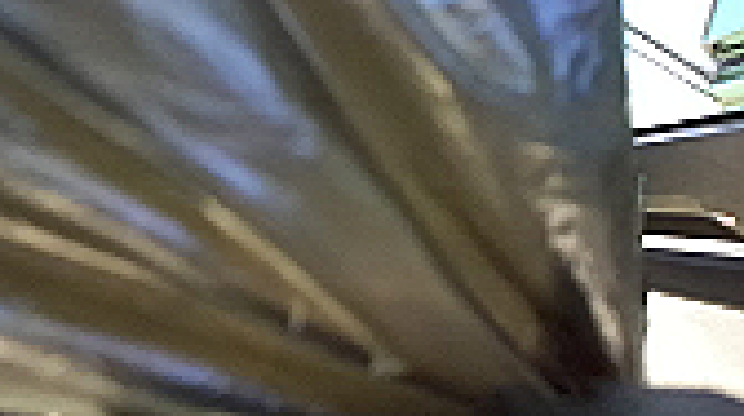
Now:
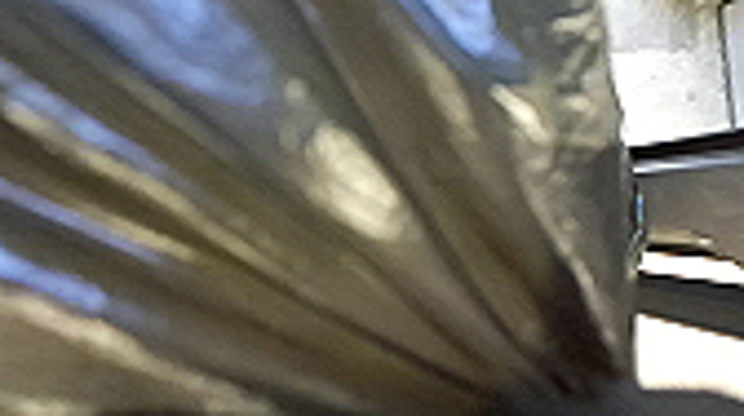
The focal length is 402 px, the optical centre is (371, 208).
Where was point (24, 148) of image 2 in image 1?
out of view
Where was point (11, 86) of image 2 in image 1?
out of view
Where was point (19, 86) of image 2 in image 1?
out of view
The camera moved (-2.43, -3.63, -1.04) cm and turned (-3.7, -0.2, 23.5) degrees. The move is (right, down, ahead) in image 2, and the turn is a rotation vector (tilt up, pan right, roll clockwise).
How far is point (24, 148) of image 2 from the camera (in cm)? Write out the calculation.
Same point in image 1: out of view, so can't triangulate
Estimated depth: about 8.1 cm
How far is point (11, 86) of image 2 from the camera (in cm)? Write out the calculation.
Same point in image 1: out of view, so can't triangulate
Estimated depth: about 7.9 cm
